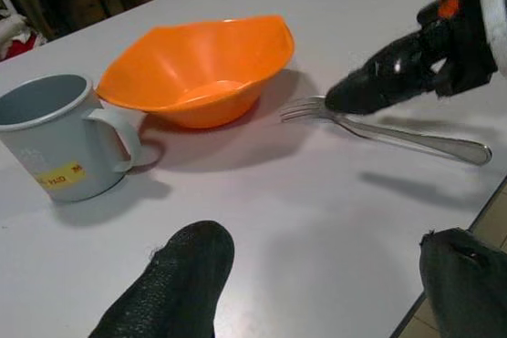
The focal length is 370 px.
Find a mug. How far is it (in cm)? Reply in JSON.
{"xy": [53, 133], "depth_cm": 25.3}
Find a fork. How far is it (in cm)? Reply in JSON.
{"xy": [408, 139], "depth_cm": 30.6}
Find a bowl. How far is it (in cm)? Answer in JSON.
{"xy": [200, 69], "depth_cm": 40.1}
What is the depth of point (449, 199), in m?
0.263
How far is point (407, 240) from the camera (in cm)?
24.3
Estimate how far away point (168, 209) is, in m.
0.289
